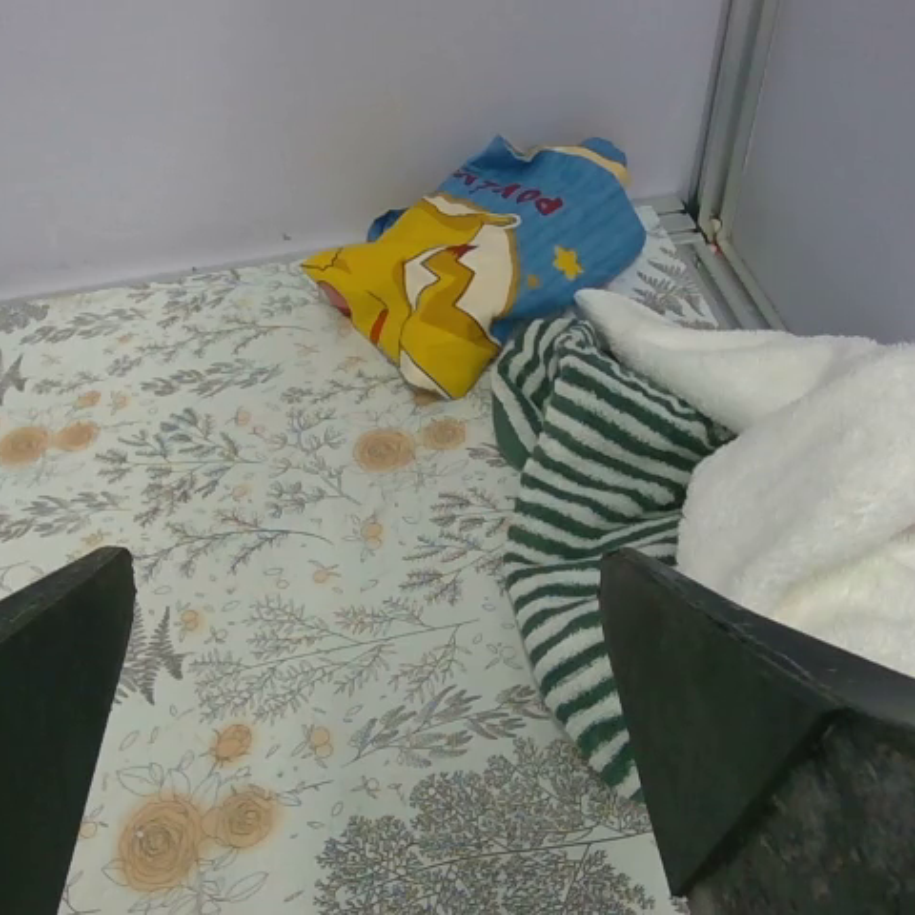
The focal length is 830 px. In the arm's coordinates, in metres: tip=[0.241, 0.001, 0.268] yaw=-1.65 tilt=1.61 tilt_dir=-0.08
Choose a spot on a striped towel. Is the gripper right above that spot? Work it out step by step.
Striped towel: pixel (605, 439)
Going straight down, the gripper lands: below the image
Gap right in the image ≈ 0.099 m
Gap up in the image ≈ 0.224 m
Image right, in the arm's axes = (cos(yaw), sin(yaw)) = (cos(-1.65), sin(-1.65)) = (-0.079, -0.997)
Image up, in the arm's axes = (-sin(yaw), cos(yaw)) = (0.997, -0.079)
Move = gap right × image right + gap up × image up = 0.099 × (-0.079, -0.997) + 0.224 × (0.997, -0.079) = (0.216, -0.116) m
Goal = tip + move = (0.241, 0.001) + (0.216, -0.116) = (0.457, -0.115) m
Distance to move = √(0.216² + (-0.116)²) = 0.245 m
Lined up (within 0.02 m)? 0.245 ≥ 0.02, so no
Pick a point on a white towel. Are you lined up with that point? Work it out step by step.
White towel: pixel (885, 528)
Going straight down, the gripper lands: below the image
Gap right in the image ≈ 0.173 m
Gap up in the image ≈ 0.100 m
Image right, in the arm's axes = (cos(yaw), sin(yaw)) = (cos(-1.65), sin(-1.65)) = (-0.079, -0.997)
Image up, in the arm's axes = (-sin(yaw), cos(yaw)) = (0.997, -0.079)
Move = gap right × image right + gap up × image up = 0.173 × (-0.079, -0.997) + 0.100 × (0.997, -0.079) = (0.086, -0.180) m
Goal = tip + move = (0.241, 0.001) + (0.086, -0.180) = (0.327, -0.179) m
Distance to move = √(0.086² + (-0.180)²) = 0.199 m
Lined up (within 0.02 m)? 0.199 ≥ 0.02, so no
